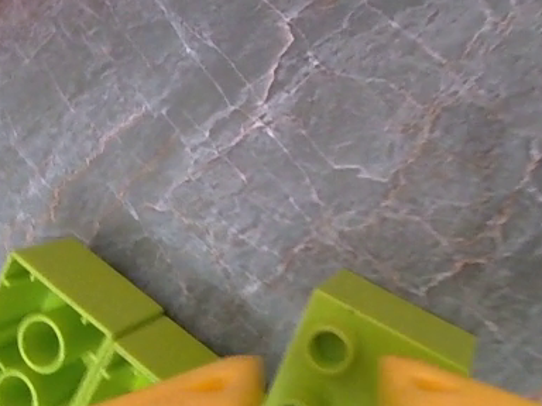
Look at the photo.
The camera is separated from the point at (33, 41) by 0.150 m.
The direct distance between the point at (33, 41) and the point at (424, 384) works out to 0.131 m.
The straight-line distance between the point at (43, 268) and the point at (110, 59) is 0.053 m.
